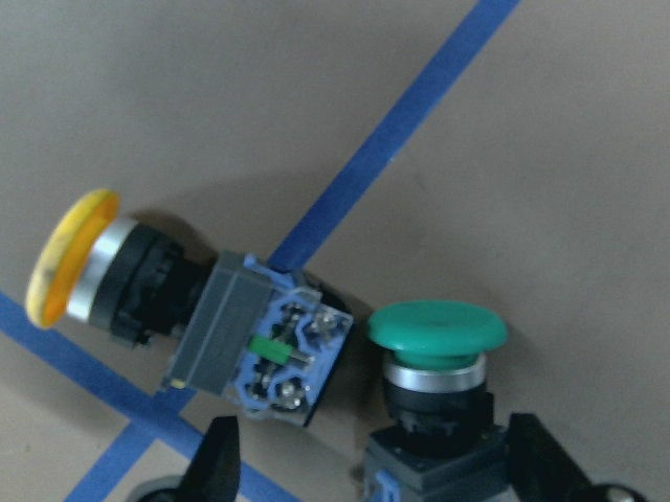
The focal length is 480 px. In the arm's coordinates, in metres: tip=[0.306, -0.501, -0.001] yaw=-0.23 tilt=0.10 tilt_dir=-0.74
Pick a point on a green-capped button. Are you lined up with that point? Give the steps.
Green-capped button: at (437, 360)
Where the gripper would land: (375, 426)
Gap right in the picture ≈ 0.010 m
Gap up in the picture ≈ 0.035 m
Picture right, in the arm's axes = (cos(yaw), sin(yaw)) = (cos(-0.23), sin(-0.23)) = (0.974, -0.228)
Picture up, in the arm's axes = (-sin(yaw), cos(yaw)) = (0.228, 0.974)
Move = gap right × picture right + gap up × picture up = 0.010 × (0.974, -0.228) + 0.035 × (0.228, 0.974) = (0.018, 0.032) m
Target = tip + move = (0.306, -0.501) + (0.018, 0.032) = (0.324, -0.469) m
Length of the move = √(0.018² + 0.032²) = 0.037 m
Lined up (within 0.02 m)? 0.037 ≥ 0.02, so no
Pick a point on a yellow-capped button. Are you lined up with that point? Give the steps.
Yellow-capped button: at (158, 298)
Where the gripper would land: (375, 426)
Gap right in the picture ≈ -0.060 m
Gap up in the picture ≈ 0.053 m
Picture right, in the arm's axes = (cos(yaw), sin(yaw)) = (cos(-0.23), sin(-0.23)) = (0.974, -0.228)
Picture up, in the arm's axes = (-sin(yaw), cos(yaw)) = (0.228, 0.974)
Move = gap right × picture right + gap up × picture up = -0.060 × (0.974, -0.228) + 0.053 × (0.228, 0.974) = (-0.046, 0.065) m
Target = tip + move = (0.306, -0.501) + (-0.046, 0.065) = (0.260, -0.436) m
Length of the move = √((-0.046)² + 0.065²) = 0.080 m
Lined up (within 0.02 m)? 0.080 ≥ 0.02, so no
